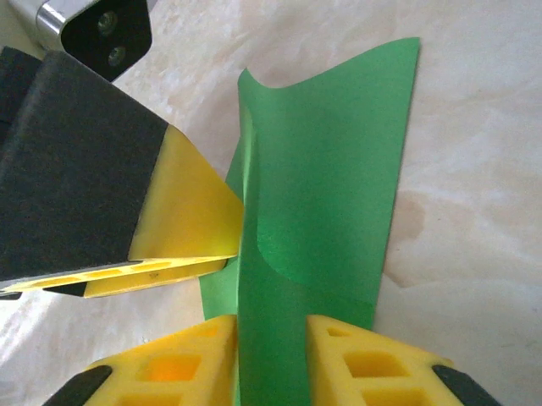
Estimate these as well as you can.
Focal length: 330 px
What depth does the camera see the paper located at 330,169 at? Roughly 130 mm
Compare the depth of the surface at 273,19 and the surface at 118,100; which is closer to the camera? The surface at 118,100
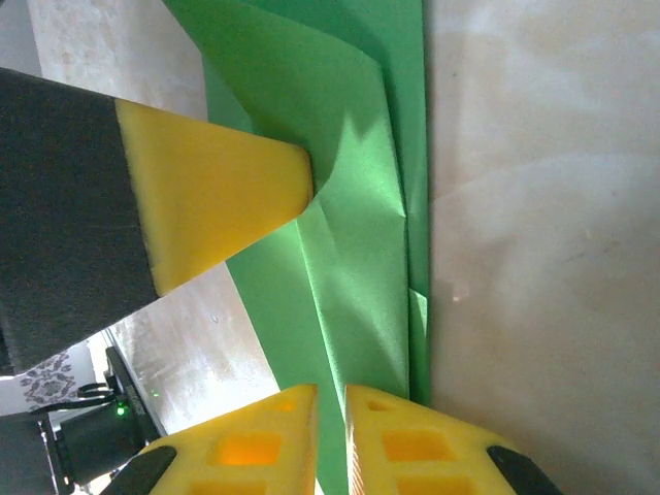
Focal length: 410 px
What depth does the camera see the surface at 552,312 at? Roughly 65 mm
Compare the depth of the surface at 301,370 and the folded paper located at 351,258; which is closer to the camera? The folded paper located at 351,258
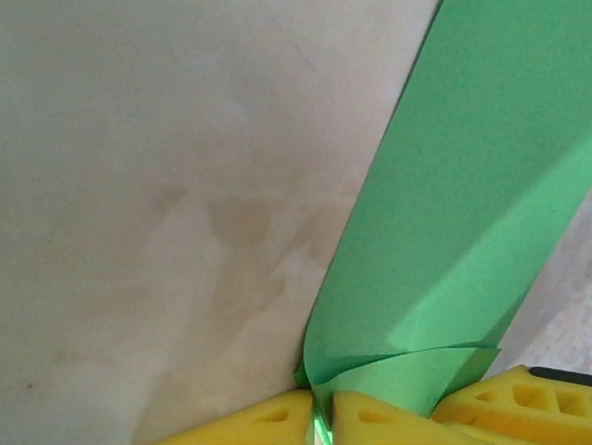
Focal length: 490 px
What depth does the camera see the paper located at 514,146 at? Roughly 107 mm
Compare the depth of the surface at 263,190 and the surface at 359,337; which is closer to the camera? The surface at 263,190
